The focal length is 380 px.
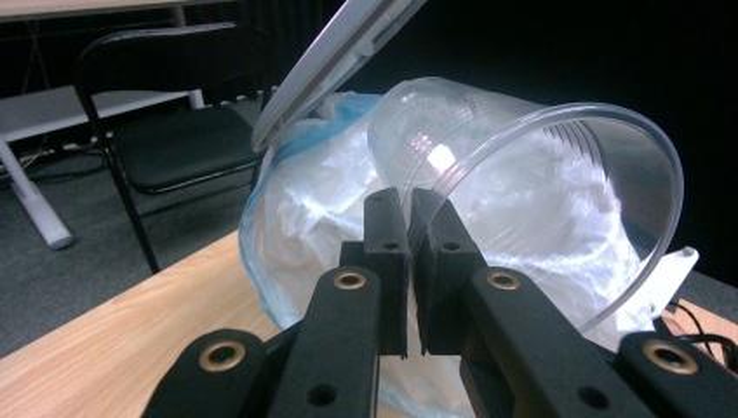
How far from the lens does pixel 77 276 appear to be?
4.004ft

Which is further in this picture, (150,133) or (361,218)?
(150,133)

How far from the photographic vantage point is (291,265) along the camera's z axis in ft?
0.761

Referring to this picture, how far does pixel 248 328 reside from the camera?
41.7 centimetres

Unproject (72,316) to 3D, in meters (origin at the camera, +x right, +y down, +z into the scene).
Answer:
(-0.872, 0.313, 1.100)

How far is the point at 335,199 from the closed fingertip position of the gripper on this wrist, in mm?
98

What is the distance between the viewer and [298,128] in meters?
0.242

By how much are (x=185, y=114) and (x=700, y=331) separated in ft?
4.334

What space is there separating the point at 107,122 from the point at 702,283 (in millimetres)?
2381

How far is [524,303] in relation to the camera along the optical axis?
0.218ft

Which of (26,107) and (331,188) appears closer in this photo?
(331,188)

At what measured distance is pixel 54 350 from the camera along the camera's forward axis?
38.3 centimetres

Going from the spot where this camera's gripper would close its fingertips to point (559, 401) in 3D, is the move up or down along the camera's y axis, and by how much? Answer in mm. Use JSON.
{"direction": "down", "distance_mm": 17}

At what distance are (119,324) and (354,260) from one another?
17.19 inches

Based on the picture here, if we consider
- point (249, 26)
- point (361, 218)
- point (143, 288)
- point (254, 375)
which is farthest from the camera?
point (249, 26)

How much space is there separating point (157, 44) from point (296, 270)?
29.06 inches

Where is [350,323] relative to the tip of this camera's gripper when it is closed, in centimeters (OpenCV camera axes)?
(-1.3, 1.1, -5.1)

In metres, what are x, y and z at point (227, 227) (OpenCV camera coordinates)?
(-0.526, 0.066, 1.398)

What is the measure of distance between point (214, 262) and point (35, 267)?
1.174 meters

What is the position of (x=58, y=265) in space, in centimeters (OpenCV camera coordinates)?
(-103.8, 18.8, 125.1)

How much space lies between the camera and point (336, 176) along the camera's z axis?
21.9cm

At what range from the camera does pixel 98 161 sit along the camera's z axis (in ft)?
5.715

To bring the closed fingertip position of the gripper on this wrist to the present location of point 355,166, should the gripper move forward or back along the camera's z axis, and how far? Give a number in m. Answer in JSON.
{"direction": "forward", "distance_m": 0.113}

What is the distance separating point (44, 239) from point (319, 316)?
169.2cm

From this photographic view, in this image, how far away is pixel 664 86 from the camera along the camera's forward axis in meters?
0.769

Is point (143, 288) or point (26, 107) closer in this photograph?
point (143, 288)

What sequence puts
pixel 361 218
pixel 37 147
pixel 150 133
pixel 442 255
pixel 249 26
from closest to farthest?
pixel 442 255 → pixel 361 218 → pixel 249 26 → pixel 150 133 → pixel 37 147
